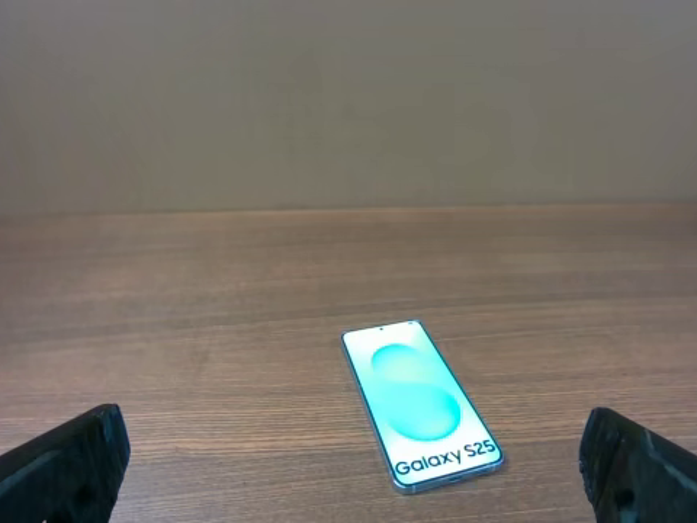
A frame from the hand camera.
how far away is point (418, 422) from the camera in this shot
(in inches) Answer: 11.9
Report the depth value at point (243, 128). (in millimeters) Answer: 570
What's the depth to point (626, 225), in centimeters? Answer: 57.5
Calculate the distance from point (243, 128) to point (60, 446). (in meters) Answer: 0.536
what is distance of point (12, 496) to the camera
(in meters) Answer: 0.066
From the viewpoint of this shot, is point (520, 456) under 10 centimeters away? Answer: No
